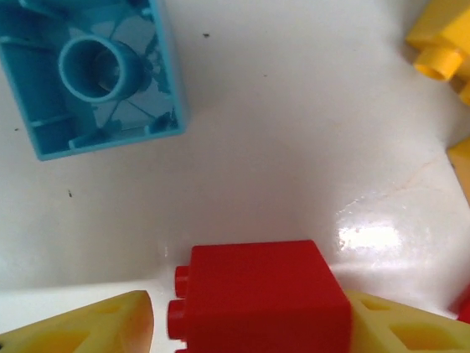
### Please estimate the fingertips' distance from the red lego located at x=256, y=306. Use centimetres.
approximately 2.1 centimetres

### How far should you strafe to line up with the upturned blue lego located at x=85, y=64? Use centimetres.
3.6 centimetres to the left

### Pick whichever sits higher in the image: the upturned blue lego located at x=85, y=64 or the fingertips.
the upturned blue lego located at x=85, y=64

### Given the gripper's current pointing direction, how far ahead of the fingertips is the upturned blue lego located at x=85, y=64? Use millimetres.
approximately 9 millimetres

